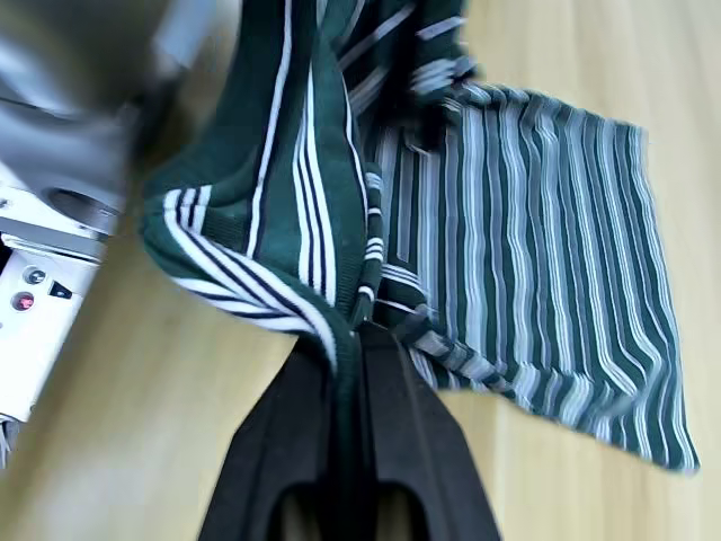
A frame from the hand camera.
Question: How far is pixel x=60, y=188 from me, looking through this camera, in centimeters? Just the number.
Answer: 19.6

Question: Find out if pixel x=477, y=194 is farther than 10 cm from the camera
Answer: Yes

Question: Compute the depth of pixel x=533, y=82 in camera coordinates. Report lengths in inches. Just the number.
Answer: 13.1

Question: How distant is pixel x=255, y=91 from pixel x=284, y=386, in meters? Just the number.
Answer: 0.111

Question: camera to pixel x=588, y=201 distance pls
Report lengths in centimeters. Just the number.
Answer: 30.1

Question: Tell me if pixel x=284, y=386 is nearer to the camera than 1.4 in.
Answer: No

